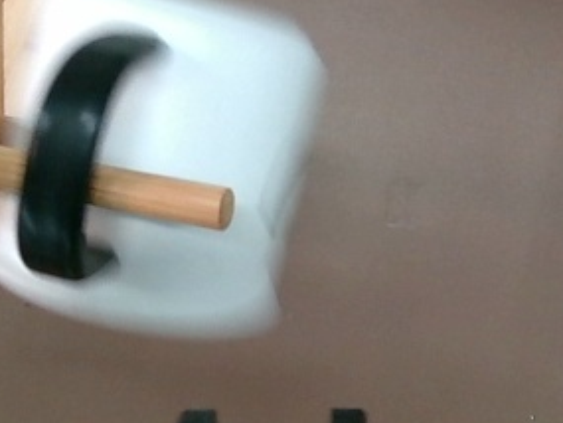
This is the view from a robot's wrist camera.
Let me know the depth of pixel [518, 12].
=> 50.6 centimetres
What distance is pixel [196, 372] from the camera at?
=> 50.7 centimetres
Estimate the real-world distance between pixel [427, 4] and pixel [459, 182].
=> 12.1 centimetres
Tell me how far into the scene pixel [427, 4] sits, measured from the camera.
=> 50.1 centimetres
Looking at this photo, what's the depth of pixel [411, 157]?
=> 50.8 centimetres
